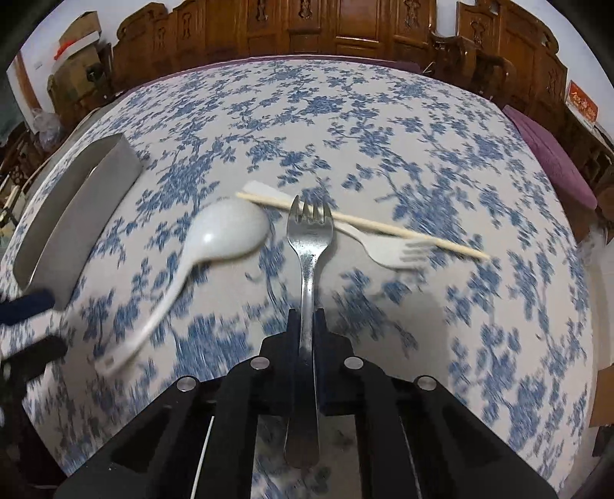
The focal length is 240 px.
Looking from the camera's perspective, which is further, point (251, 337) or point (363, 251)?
point (363, 251)

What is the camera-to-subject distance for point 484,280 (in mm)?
138

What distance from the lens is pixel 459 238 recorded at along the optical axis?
0.16m

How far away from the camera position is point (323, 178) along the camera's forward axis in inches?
7.44

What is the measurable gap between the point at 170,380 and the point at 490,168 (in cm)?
36.3

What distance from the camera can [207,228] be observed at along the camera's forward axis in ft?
0.49

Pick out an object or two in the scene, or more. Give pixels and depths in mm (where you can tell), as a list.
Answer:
- white ladle-like spoon (226, 234): 149 mm
- wooden chopstick (368, 225): 161 mm
- purple cushion (552, 161)
- white plastic fork (395, 251): 148 mm
- metal fork (307, 246): 144 mm
- grey metal tray (76, 215)

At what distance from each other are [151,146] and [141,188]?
95 mm

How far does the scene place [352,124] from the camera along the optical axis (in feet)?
0.77

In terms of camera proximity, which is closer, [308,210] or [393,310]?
[393,310]

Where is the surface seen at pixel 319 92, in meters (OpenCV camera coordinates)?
(0.020, -0.244, 0.285)

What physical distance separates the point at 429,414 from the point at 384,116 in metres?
0.30

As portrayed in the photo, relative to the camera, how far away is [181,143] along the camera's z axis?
0.779ft

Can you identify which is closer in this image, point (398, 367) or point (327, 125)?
point (398, 367)

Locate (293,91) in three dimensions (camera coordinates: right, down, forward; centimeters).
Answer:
(-1.8, -24.9, 28.9)

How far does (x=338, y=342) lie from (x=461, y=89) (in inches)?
23.36

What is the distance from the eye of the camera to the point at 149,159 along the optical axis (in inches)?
9.18

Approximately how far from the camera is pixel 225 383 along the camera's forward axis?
6.7 cm
